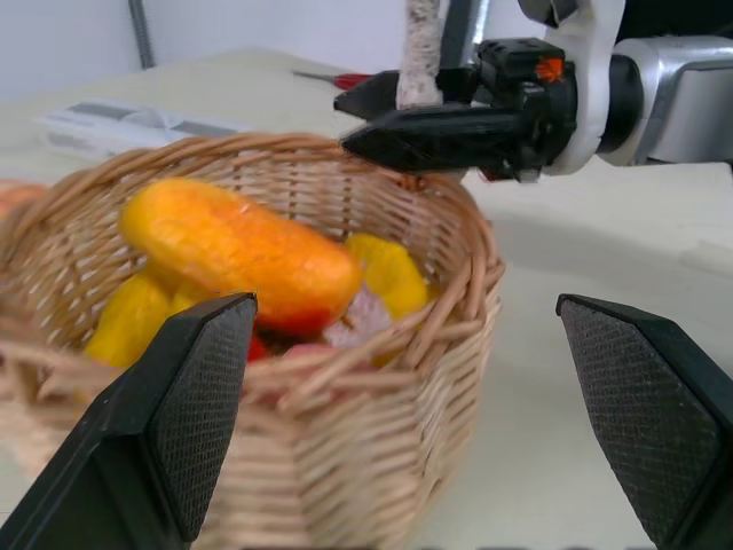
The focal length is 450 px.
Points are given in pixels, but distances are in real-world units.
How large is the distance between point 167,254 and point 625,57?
0.683ft

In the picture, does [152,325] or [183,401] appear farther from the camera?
[152,325]

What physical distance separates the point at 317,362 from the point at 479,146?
0.370ft

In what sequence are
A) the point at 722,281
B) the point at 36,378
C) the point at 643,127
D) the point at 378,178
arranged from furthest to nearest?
the point at 722,281, the point at 378,178, the point at 643,127, the point at 36,378

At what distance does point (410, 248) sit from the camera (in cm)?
24.4

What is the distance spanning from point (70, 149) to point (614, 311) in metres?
0.48

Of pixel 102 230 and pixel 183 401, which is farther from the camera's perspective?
pixel 102 230

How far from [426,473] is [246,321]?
0.315ft

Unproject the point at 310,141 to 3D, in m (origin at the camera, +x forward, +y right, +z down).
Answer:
(0.249, -0.031, -0.075)

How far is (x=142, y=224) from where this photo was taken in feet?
0.62

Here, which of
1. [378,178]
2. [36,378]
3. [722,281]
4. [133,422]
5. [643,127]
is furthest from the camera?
[722,281]

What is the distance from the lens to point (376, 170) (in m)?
0.24

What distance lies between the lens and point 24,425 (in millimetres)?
113

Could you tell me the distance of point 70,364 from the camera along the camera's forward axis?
4.31 inches

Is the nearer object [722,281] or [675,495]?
[675,495]

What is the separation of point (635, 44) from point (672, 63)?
0.02 m

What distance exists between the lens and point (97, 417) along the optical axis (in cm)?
6.0

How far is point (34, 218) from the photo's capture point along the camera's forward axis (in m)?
0.19

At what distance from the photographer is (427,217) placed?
0.748 ft

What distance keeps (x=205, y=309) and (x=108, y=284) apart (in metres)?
0.18

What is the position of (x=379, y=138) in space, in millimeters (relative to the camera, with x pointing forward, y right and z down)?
(186, 5, -57)

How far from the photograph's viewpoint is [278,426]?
110mm

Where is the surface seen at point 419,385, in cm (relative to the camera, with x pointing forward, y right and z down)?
(12.2, 1.4, 2.9)
